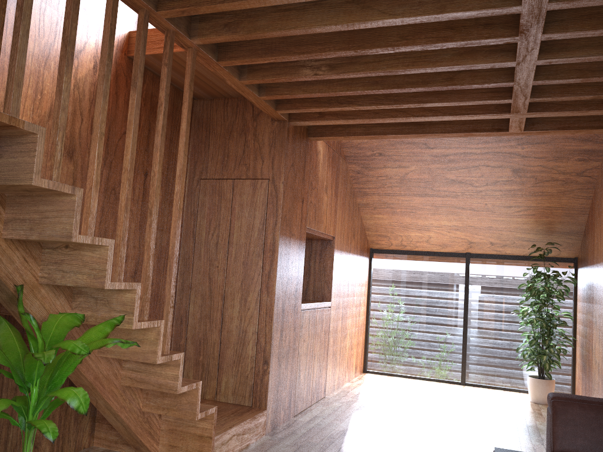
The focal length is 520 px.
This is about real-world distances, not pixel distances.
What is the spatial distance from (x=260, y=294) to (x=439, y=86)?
74.9 inches

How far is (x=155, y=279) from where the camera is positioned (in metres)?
3.80

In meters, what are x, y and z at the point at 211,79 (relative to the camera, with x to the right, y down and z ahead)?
(-0.70, -1.07, 3.73)

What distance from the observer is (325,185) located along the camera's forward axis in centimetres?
483

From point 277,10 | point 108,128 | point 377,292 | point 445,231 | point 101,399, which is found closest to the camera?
point 277,10

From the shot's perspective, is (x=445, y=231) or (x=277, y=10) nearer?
(x=277, y=10)

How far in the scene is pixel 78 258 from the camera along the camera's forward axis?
219cm

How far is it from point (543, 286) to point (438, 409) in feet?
5.48

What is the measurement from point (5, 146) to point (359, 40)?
1.69 metres

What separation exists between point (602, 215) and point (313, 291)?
2.71 m

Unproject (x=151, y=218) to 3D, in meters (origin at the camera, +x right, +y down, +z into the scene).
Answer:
(-0.75, -0.05, 2.47)

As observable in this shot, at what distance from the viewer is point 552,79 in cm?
285

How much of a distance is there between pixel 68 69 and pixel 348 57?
1550 millimetres

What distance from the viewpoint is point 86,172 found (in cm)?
313

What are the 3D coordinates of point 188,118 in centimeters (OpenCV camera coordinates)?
(-63, -58, 272)

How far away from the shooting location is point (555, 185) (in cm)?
507

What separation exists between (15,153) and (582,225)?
5294mm

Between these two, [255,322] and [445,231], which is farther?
[445,231]

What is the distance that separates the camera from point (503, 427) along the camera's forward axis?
4.35 metres

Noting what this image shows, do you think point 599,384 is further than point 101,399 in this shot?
Yes

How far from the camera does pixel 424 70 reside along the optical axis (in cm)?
284

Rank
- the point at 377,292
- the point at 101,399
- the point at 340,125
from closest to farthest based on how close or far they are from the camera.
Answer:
the point at 101,399, the point at 340,125, the point at 377,292

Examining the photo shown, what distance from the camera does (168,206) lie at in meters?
3.93
